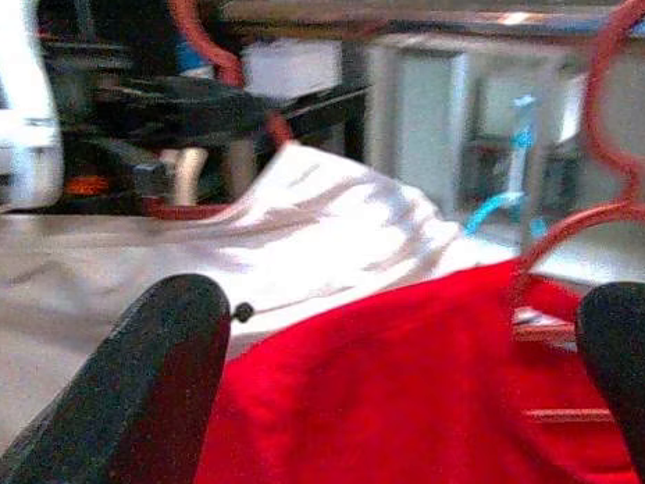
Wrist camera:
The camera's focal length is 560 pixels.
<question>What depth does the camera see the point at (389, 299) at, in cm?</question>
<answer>25.2 centimeters.</answer>
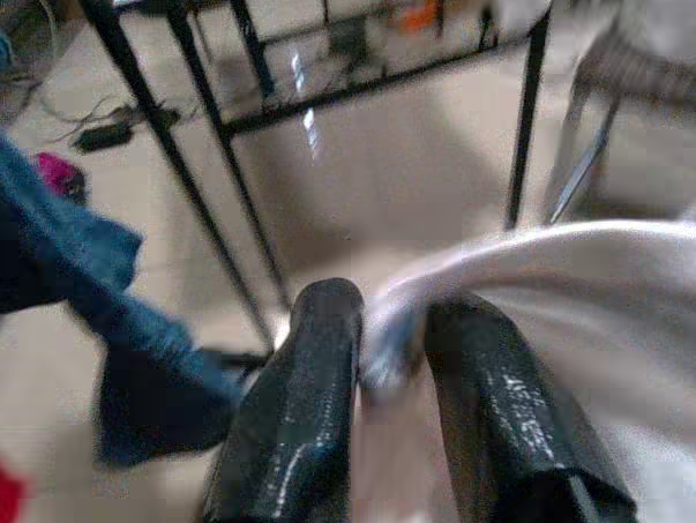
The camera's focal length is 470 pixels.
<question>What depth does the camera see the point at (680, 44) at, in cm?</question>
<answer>78.7 centimeters.</answer>
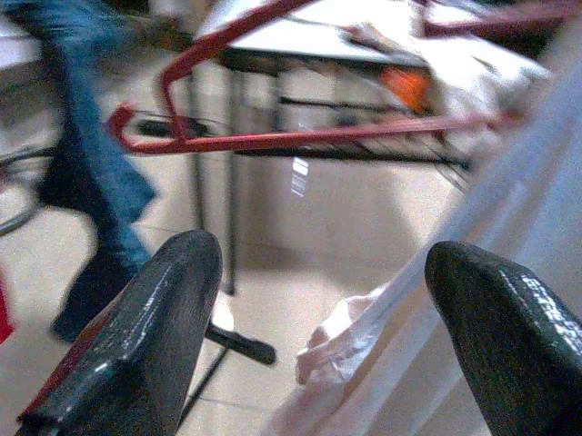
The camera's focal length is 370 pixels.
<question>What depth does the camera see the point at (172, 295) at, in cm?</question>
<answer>6.9 centimeters.</answer>
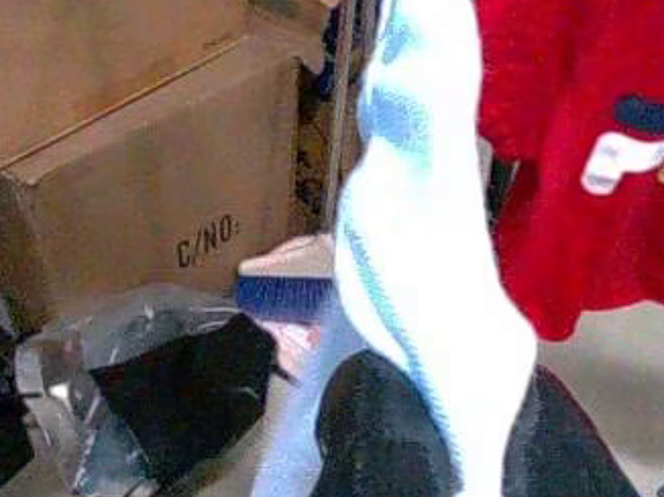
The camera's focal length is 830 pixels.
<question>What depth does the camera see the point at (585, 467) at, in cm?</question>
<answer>6.9 centimeters.</answer>
